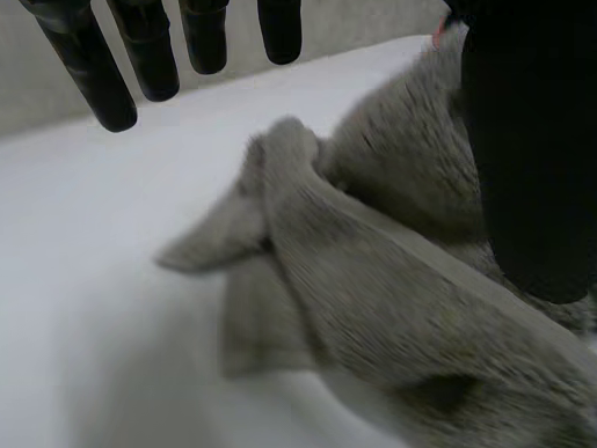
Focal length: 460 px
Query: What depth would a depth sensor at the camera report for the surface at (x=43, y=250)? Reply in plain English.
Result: The distance between the lens and the surface at (x=43, y=250) is 31.5 centimetres.
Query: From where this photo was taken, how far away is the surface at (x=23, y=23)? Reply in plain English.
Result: The surface at (x=23, y=23) lies at roughly 58.4 centimetres from the camera.
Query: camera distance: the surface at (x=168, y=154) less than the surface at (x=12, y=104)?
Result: Yep
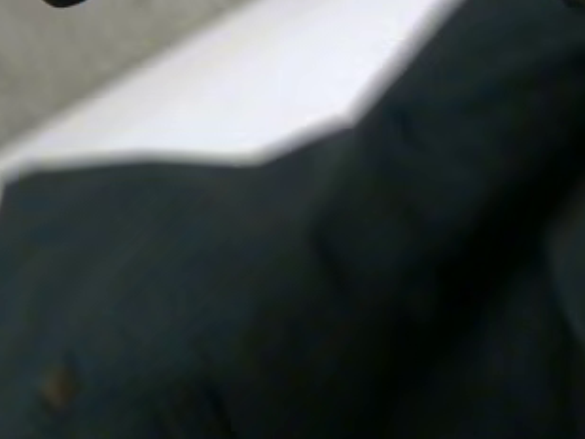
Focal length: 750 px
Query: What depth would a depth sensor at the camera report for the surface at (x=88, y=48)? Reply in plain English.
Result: The distance between the lens and the surface at (x=88, y=48) is 76.5 centimetres.
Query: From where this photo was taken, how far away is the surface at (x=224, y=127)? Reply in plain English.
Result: The surface at (x=224, y=127) lies at roughly 52.6 centimetres from the camera.
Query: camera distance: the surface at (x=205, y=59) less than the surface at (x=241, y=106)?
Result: Nope
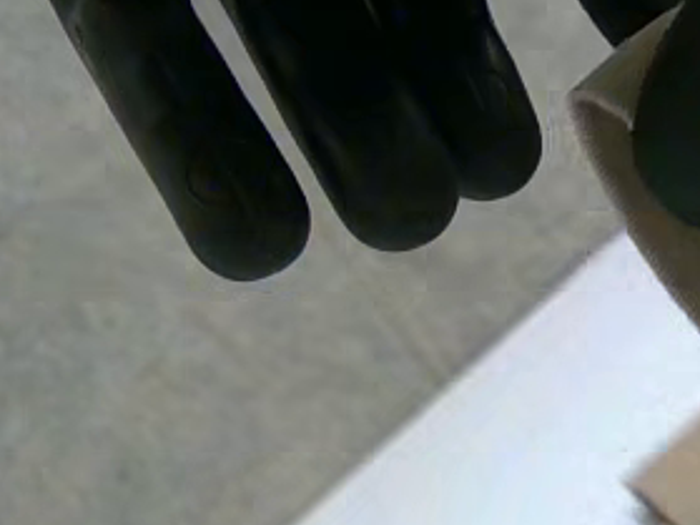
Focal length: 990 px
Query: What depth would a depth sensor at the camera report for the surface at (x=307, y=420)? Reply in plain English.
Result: The distance between the lens and the surface at (x=307, y=420) is 68.7 centimetres.
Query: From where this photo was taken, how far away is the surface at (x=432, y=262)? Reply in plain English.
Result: The surface at (x=432, y=262) lies at roughly 71.4 centimetres from the camera.
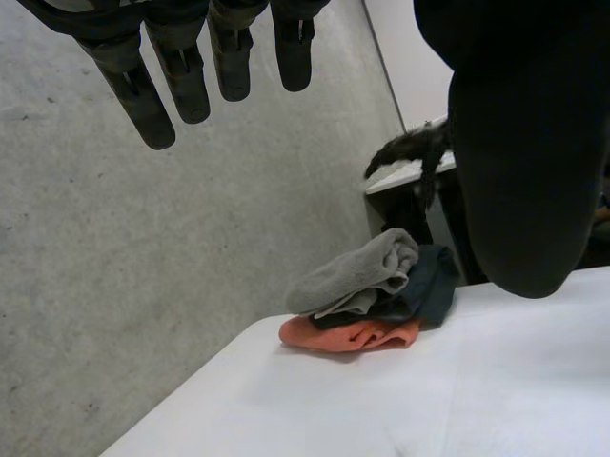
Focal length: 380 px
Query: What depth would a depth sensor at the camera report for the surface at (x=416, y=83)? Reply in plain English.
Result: The distance between the lens and the surface at (x=416, y=83) is 240.8 centimetres.
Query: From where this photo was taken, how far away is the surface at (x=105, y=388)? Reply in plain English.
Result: The surface at (x=105, y=388) lies at roughly 63.7 centimetres from the camera.
